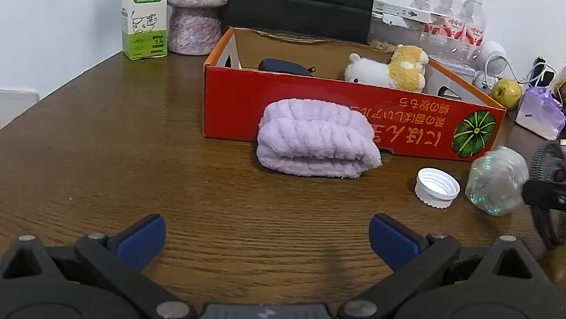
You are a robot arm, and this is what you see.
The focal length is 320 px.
What is the camera-frame offset (left/right, up/down, forward/back) of the lilac towel at (306, 136) relative to the red cardboard box at (420, 125)? In inches, please. Count right and down and forward as positive. Return JSON. Answer: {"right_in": -4.8, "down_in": 0.5, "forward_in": -2.0}
Would the lilac towel at (306, 136) turn out narrow enough for fingers spreading to 4.9 inches? Return JSON. Answer: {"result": true}
